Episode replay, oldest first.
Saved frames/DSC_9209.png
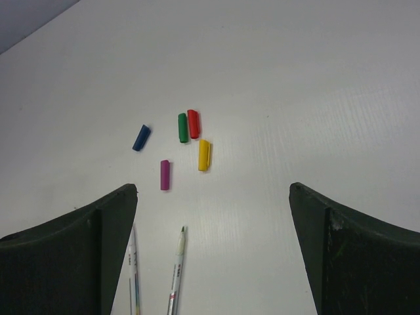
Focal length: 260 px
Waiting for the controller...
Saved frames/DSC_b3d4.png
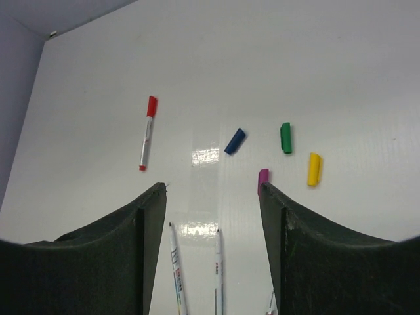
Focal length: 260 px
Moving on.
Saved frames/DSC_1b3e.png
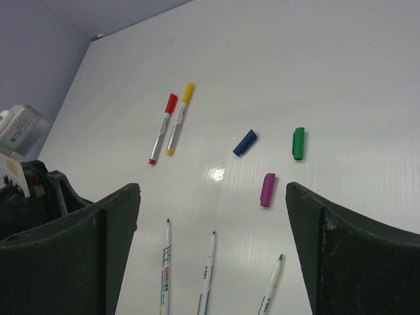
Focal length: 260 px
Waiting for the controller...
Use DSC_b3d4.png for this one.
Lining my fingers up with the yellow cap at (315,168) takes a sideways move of 5 inches right.
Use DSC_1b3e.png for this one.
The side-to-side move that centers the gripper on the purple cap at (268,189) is 3 inches right.
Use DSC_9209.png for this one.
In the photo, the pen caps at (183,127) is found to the left of the gripper.
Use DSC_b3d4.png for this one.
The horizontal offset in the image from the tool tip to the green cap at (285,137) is 4 inches right.
